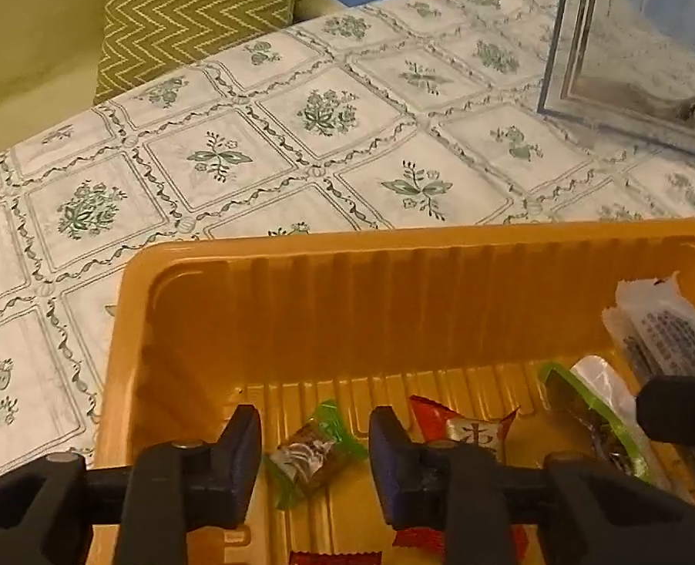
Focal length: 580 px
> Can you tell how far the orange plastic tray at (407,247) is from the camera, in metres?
It's roughly 0.221 metres from the lens.
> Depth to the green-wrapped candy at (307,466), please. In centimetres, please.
Its depth is about 21.2 centimetres.
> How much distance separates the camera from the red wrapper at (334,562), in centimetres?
Roughly 19.0 centimetres from the viewpoint.
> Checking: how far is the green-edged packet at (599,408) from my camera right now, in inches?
It's 8.4 inches away.
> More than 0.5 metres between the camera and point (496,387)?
No.
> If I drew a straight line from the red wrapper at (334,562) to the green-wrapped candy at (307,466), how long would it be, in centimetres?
It comes to 3.9 centimetres.
